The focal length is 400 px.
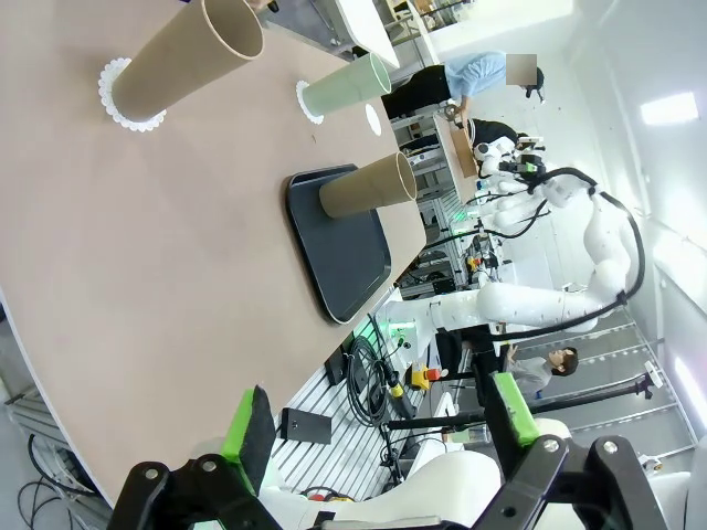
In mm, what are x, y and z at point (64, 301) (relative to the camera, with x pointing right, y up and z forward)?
(-245, -29, 270)

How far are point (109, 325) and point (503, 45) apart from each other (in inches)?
180.05

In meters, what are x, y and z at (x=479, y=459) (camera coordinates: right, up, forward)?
(0.155, -0.242, 0.445)

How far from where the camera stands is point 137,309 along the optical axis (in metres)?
0.339

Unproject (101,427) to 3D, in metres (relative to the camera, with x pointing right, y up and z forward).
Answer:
(-0.218, -0.137, 0.272)

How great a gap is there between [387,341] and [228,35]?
0.946m

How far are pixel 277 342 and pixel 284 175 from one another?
269 millimetres

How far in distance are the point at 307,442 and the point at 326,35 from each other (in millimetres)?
3398

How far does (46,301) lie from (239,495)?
0.931 ft

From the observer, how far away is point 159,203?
387 mm

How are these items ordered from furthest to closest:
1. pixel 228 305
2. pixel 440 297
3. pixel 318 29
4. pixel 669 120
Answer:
pixel 318 29, pixel 669 120, pixel 440 297, pixel 228 305

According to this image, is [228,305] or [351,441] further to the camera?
[351,441]

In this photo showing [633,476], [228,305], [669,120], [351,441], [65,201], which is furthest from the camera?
[669,120]

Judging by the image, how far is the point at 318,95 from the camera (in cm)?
71.6

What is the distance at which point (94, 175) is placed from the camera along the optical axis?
0.315 meters

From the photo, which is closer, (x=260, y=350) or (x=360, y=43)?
(x=260, y=350)

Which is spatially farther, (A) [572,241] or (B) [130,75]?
(A) [572,241]

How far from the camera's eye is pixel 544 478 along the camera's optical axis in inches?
3.03

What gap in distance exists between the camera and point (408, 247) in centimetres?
109.2

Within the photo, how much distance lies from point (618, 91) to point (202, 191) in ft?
13.351

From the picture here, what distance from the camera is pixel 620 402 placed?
341.0 cm

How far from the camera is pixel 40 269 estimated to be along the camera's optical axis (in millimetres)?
253

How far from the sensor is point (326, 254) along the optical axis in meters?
0.680
